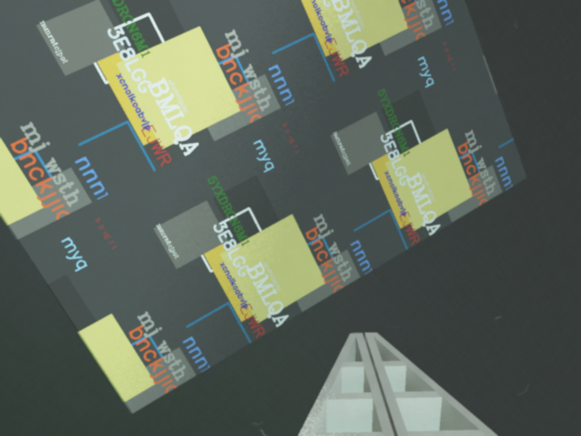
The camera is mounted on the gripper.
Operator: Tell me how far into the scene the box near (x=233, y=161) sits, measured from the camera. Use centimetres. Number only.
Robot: 18.1
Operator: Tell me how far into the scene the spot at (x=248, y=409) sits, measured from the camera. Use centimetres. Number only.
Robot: 26.7
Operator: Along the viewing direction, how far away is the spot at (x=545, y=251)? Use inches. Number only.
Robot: 12.3
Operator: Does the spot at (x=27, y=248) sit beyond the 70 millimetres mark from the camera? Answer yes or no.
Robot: yes
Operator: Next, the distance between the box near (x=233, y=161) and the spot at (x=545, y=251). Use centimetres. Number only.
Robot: 23.5
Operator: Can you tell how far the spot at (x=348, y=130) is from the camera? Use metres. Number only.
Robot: 0.192
